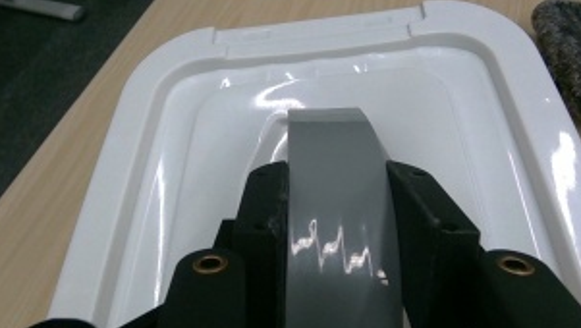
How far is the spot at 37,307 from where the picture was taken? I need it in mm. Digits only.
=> 309
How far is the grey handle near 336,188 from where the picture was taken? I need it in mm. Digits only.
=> 99
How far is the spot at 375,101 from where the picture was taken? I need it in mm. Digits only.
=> 181
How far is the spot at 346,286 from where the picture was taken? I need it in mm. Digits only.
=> 85
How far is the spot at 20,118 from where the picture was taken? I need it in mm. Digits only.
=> 1451
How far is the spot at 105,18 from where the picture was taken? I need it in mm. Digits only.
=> 1668
